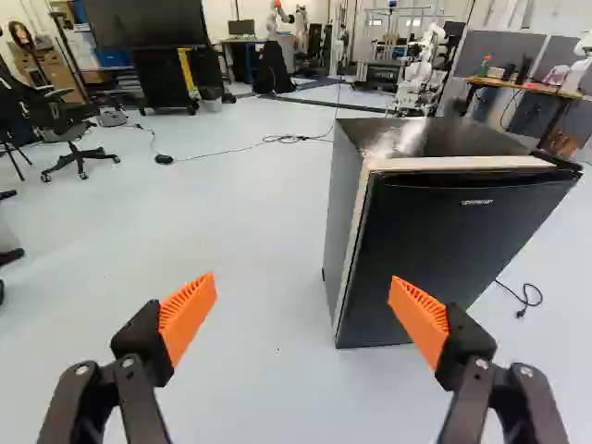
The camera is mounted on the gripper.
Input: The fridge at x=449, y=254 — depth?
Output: I'd estimate 575 millimetres.
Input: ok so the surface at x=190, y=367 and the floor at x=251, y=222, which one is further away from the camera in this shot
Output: I think the floor at x=251, y=222.
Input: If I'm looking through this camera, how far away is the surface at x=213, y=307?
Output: The depth is 1042 millimetres.
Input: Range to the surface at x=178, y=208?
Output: Close to 1672 millimetres.
